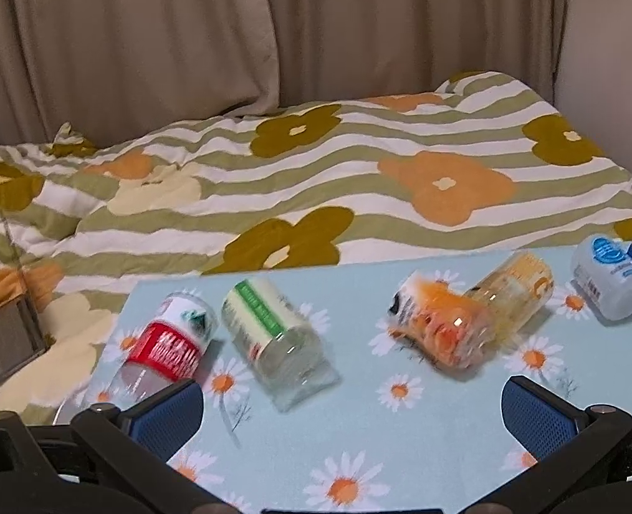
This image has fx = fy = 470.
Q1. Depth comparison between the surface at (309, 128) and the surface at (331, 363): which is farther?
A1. The surface at (309, 128)

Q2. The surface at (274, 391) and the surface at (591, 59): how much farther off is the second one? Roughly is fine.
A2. 73 cm

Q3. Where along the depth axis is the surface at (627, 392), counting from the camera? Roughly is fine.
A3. 33 cm

